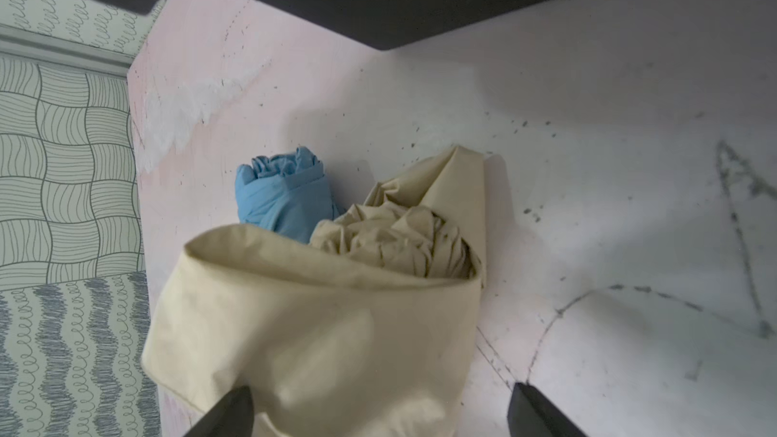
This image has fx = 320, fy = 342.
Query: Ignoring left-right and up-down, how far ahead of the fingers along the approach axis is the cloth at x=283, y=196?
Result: 8 centimetres
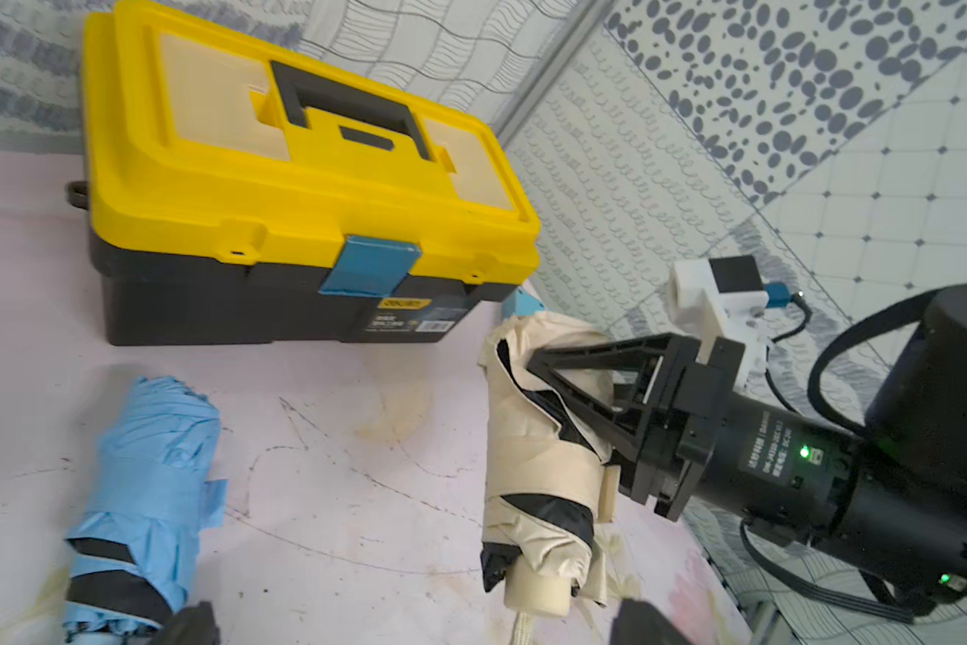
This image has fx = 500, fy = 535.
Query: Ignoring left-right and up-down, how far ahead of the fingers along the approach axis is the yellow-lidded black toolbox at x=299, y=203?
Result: 26 centimetres
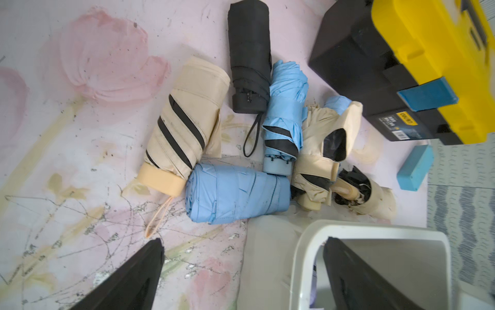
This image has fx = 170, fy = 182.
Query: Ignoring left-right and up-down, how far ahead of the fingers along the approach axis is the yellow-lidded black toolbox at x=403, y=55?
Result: 22 centimetres
